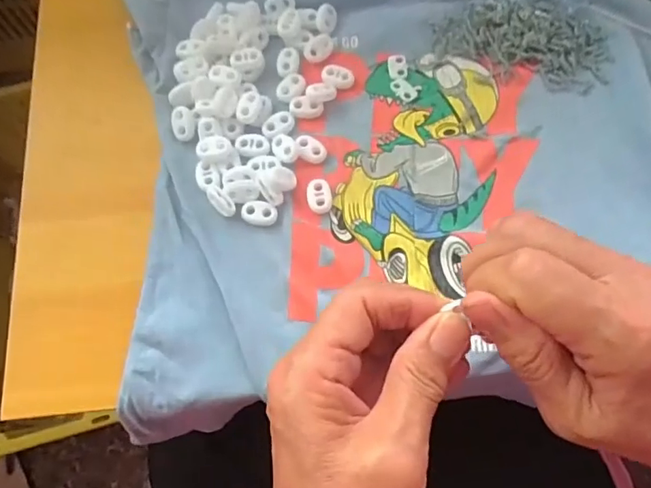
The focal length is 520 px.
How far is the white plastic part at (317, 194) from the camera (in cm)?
32.6
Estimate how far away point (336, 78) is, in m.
0.348
